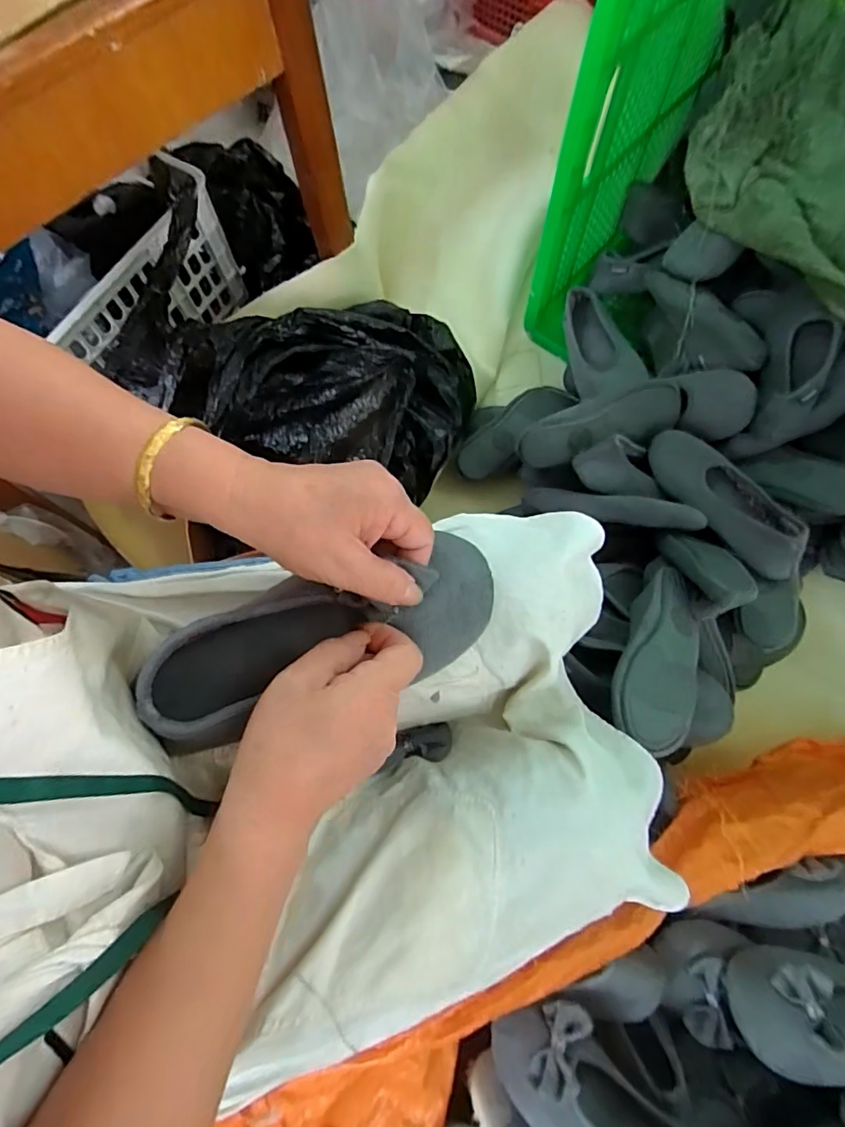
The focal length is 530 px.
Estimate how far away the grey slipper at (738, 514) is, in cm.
71.4
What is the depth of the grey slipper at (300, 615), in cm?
33.0
